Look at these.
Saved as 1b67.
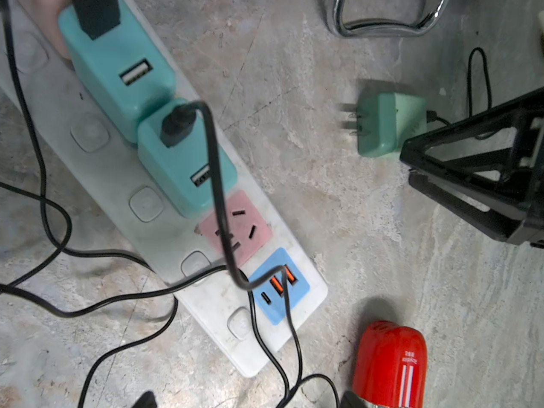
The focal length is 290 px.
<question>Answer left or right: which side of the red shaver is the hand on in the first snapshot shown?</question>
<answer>left</answer>
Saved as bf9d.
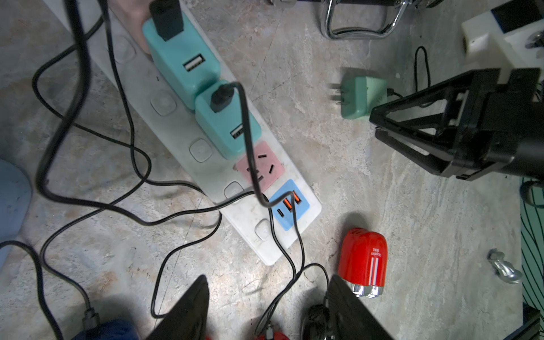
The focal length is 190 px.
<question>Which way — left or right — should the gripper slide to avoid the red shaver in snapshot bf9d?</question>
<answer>left</answer>
